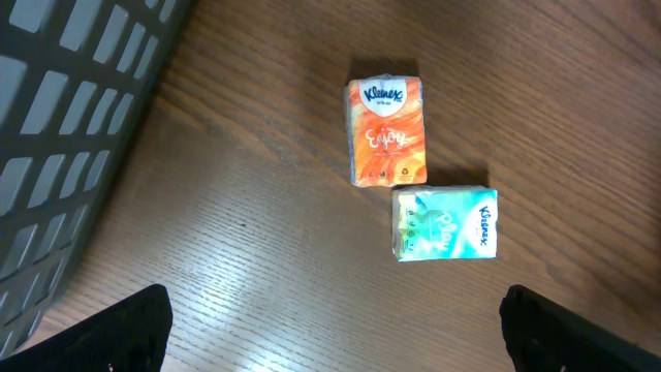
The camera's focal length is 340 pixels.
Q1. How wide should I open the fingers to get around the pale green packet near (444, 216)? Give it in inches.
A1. Just about 2.0 in.

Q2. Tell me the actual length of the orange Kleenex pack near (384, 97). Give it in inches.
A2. 3.0 in, roughly.

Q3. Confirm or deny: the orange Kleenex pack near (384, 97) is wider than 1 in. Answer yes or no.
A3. Yes

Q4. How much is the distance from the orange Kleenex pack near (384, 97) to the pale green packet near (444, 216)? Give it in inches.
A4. Close to 3.7 in.

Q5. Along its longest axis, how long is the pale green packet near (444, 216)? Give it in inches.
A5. Around 2.9 in long.

